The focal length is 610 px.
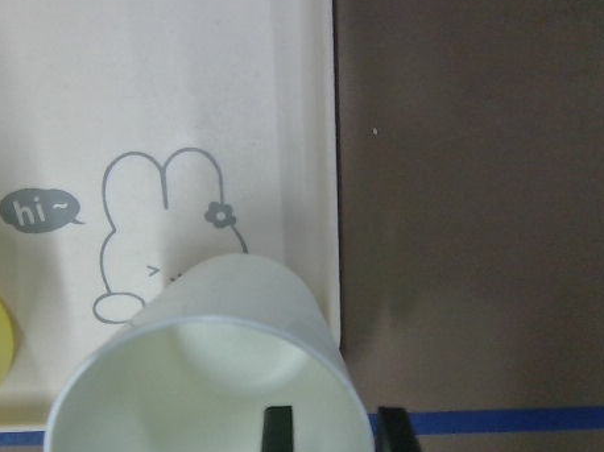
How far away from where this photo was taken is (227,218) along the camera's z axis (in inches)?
8.39

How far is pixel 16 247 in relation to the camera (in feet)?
0.71

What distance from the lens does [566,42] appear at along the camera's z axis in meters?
0.20

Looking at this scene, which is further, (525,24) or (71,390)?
(525,24)

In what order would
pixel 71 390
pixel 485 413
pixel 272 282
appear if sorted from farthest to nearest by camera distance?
1. pixel 485 413
2. pixel 272 282
3. pixel 71 390

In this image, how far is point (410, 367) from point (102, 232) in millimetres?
123

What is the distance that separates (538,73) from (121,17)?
0.449 feet

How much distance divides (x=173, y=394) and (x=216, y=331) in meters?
0.03

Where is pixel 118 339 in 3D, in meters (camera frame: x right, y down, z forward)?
(-0.043, 0.027, 0.143)

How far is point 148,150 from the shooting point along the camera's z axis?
20.7cm

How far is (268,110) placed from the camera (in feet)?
0.67

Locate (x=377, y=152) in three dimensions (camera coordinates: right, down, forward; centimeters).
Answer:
(2.6, -2.5, 20.9)

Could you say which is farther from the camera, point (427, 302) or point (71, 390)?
point (427, 302)

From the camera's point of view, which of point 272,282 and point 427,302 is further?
point 427,302

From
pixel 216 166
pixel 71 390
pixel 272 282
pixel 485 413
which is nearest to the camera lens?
pixel 71 390

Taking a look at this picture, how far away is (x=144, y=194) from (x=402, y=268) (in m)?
0.10

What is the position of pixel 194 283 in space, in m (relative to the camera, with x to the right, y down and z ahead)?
(-0.032, 0.017, 0.179)

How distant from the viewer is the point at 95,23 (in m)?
0.20

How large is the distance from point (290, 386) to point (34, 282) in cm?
9.9

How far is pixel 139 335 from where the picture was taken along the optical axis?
5.65 inches

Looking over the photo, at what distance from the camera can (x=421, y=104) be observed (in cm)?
20.5

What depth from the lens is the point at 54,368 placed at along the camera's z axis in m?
0.23

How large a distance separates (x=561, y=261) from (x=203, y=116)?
136 millimetres
